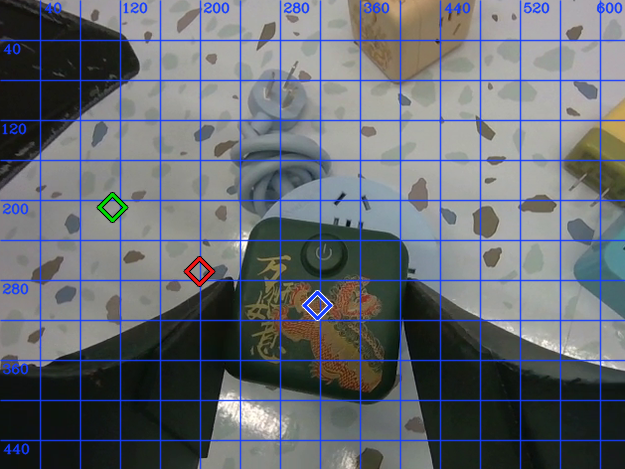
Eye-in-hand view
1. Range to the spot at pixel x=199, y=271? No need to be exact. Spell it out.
Twenty-five centimetres.
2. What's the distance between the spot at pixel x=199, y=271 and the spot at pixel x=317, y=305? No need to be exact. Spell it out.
Fourteen centimetres.
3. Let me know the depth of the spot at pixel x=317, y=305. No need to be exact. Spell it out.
Thirteen centimetres.
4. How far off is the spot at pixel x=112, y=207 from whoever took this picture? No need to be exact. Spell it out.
Twenty-eight centimetres.
